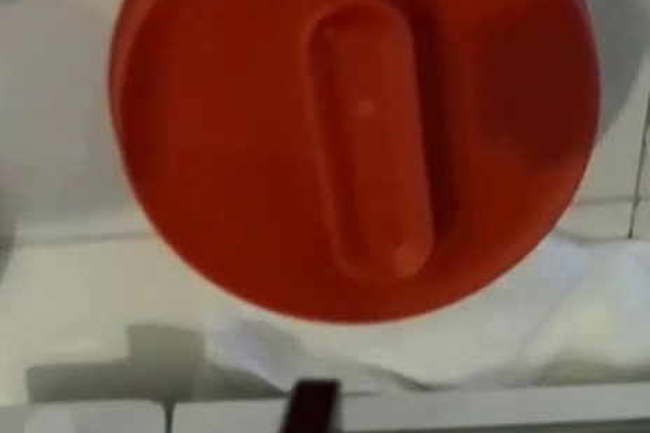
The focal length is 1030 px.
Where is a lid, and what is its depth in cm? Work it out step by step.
Position in the image: (353, 70)
Endpoints: (118, 133), (590, 34)
Size in pixels = √((590 − 118)² + (133 − 34)²) = 482 px
True size ≈ 11.2 cm
Depth = focal length × true size ÷ size in pixels = 1030 × 11.2 ÷ 482 = 23.9 cm
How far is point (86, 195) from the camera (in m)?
0.32
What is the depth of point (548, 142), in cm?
25.5
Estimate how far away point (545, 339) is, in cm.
36.5
